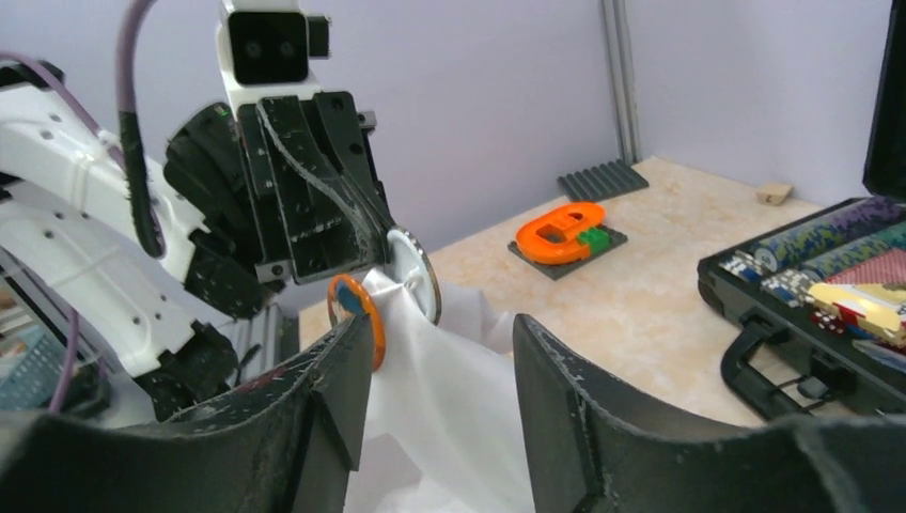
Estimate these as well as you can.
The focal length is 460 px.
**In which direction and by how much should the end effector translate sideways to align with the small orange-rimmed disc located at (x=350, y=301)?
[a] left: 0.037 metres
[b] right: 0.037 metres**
a

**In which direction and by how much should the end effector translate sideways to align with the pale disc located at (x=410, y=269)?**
left: 0.012 metres

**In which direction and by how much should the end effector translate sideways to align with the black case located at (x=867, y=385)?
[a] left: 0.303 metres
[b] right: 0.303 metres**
b

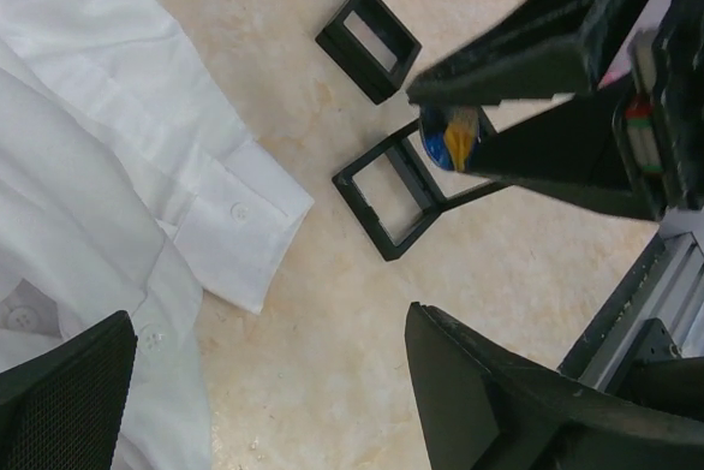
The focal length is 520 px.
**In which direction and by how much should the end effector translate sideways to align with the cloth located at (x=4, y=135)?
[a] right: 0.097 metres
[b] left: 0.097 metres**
b

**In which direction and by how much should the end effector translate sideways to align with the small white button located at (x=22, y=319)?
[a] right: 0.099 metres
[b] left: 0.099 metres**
b

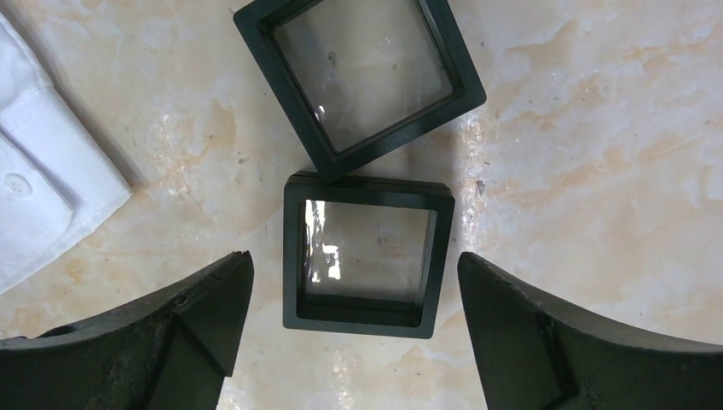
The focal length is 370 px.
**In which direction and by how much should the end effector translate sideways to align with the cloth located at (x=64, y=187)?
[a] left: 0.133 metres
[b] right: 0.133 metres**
a

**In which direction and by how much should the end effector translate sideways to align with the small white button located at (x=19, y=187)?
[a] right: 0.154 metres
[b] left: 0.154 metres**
b

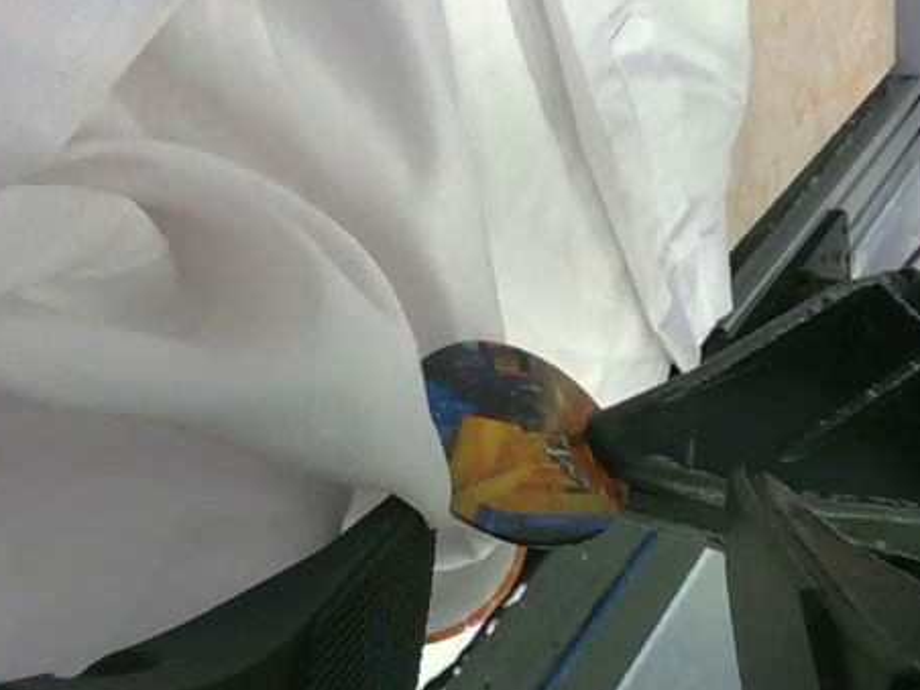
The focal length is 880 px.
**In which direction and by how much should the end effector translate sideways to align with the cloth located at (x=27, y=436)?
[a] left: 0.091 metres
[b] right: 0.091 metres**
a

